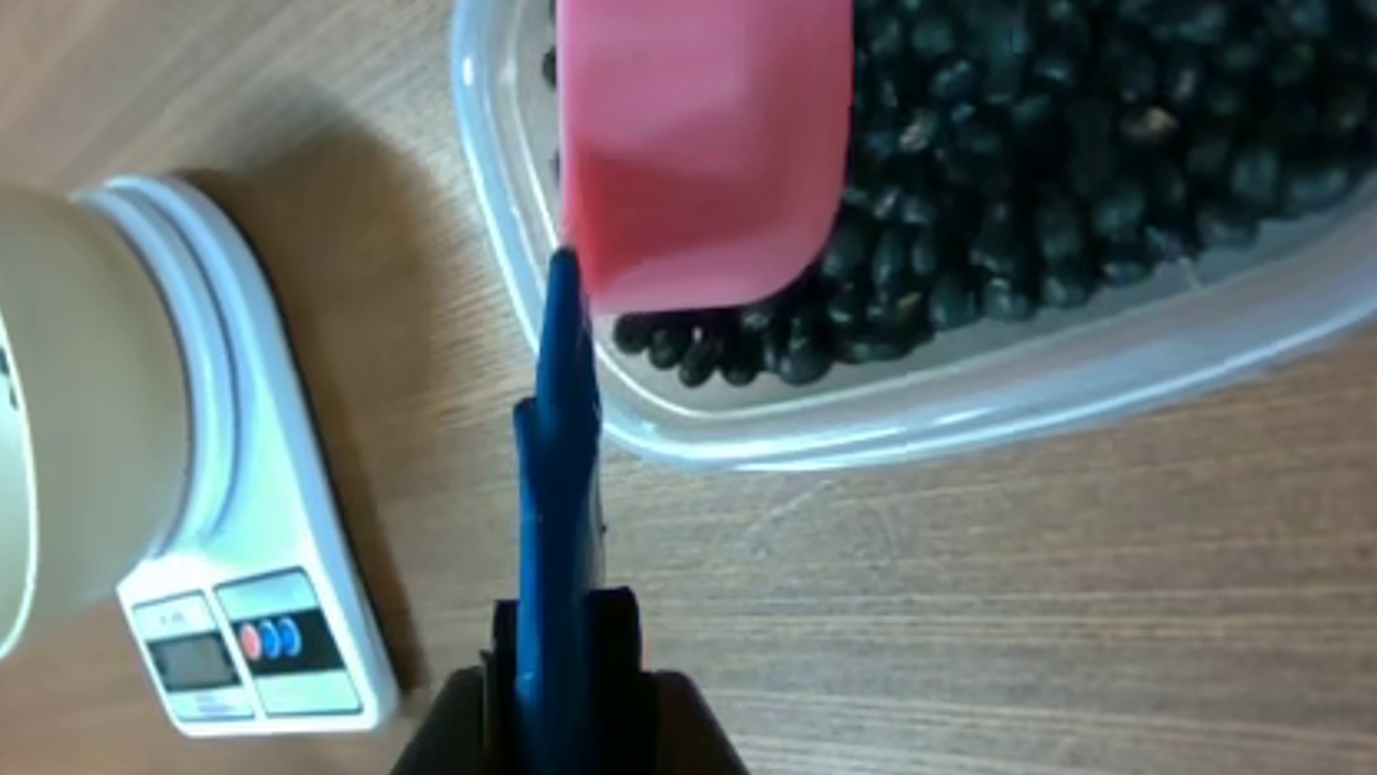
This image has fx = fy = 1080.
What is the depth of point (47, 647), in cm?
58.0
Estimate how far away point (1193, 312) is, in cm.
14.0
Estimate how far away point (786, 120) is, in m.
0.13
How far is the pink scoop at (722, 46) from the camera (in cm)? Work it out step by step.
Physical size ≈ 3.5 cm
Endpoints: (561, 46), (849, 46)
Size in the image = 849 − 561 = 288 px
Depth = focal length × physical size / size in the image = 1080 × 3.5 / 288 = 13.1 cm
